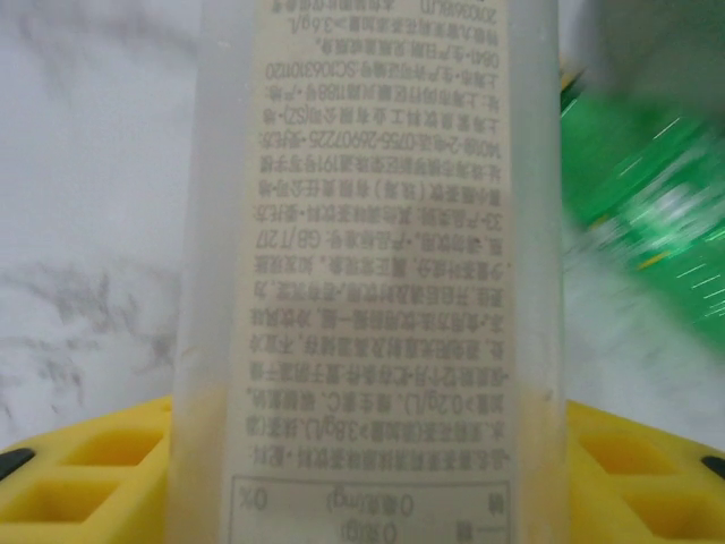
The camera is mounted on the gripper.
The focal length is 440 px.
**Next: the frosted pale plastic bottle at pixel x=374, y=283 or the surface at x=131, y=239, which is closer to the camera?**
The frosted pale plastic bottle at pixel x=374, y=283 is closer to the camera.

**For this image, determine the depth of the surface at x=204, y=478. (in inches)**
About 2.1 inches from the camera.

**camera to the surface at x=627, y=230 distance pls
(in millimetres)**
Roughly 177 millimetres.

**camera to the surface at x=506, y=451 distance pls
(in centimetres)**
It's about 5.3 centimetres away.

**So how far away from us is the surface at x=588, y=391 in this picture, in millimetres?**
The surface at x=588, y=391 sits about 191 millimetres away.

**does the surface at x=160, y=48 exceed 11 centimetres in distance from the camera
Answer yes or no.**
yes

